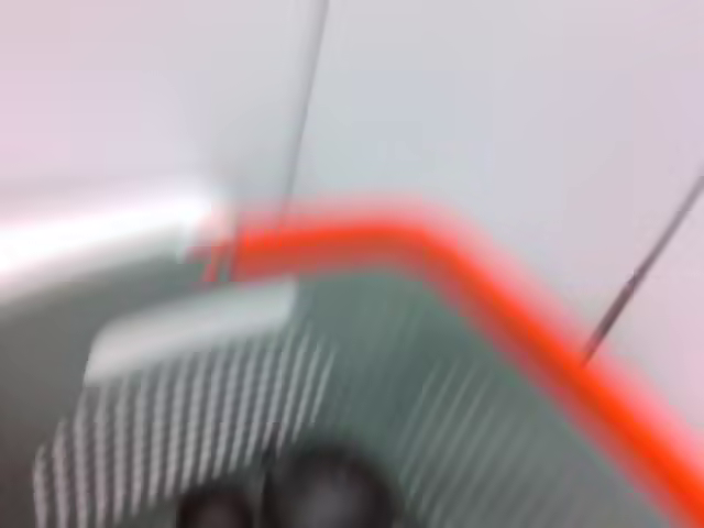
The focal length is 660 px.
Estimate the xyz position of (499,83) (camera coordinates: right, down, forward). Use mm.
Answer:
(75, -97, 354)

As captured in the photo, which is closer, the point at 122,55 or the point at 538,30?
the point at 538,30

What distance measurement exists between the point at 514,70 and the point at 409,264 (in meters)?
0.125

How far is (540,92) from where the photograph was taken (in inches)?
13.11

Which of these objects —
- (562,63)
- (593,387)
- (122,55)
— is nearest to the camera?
(593,387)

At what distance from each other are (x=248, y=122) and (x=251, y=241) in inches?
10.44

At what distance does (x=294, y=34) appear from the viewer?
471 mm

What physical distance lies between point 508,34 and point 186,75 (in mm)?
225

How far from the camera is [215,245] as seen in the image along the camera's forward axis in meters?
0.253

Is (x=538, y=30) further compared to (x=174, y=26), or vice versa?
(x=174, y=26)

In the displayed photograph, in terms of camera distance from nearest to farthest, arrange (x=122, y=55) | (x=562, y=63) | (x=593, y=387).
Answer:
1. (x=593, y=387)
2. (x=562, y=63)
3. (x=122, y=55)

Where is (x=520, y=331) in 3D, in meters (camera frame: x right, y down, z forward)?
(0.066, 0.026, 0.270)

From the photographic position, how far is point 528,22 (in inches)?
13.09

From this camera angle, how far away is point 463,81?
375 millimetres

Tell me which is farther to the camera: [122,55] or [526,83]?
[122,55]

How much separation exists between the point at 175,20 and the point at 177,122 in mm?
74

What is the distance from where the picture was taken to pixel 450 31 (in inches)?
14.85

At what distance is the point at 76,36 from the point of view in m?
0.410

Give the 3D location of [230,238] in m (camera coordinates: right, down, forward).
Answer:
(-0.049, -0.011, 0.256)

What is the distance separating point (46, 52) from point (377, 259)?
0.261 metres

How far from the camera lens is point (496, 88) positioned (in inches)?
14.01

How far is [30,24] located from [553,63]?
0.298 m

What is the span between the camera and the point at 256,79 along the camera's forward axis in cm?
48.3
